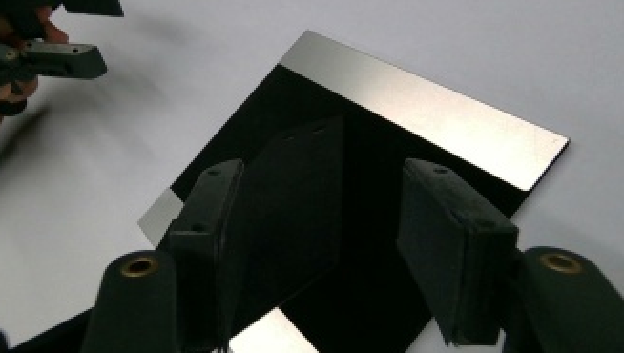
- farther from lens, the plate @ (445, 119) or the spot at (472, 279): The plate @ (445, 119).
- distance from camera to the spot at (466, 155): 184 mm.
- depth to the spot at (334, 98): 226 mm.
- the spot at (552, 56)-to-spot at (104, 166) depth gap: 87 mm.
